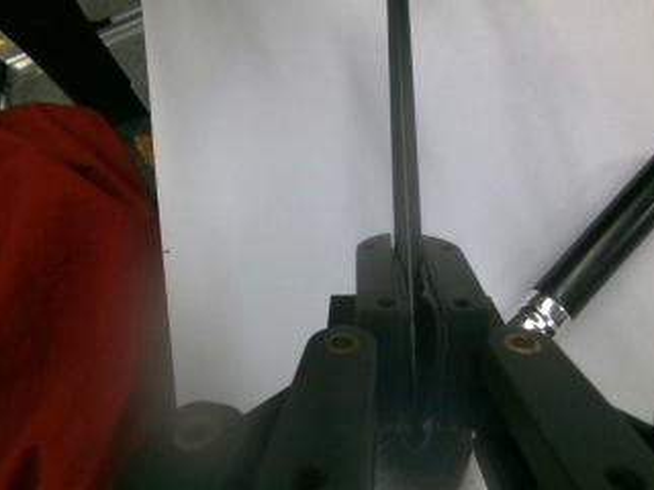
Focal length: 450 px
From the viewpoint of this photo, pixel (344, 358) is 0.068 metres away.
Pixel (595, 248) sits 0.143 metres from the camera.
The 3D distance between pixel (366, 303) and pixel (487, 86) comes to 0.147 metres.
